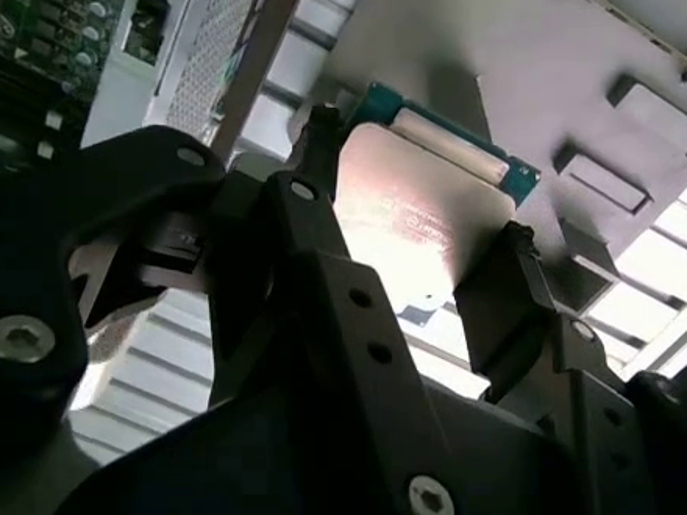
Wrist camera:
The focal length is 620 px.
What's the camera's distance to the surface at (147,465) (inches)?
2.4 in.

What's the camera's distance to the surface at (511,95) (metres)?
0.338 m.

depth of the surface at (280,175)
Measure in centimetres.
11.0 cm.

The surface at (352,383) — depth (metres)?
0.071 m.

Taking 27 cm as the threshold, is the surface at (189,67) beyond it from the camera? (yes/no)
No.

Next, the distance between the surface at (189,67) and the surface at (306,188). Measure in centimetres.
12.4 cm.

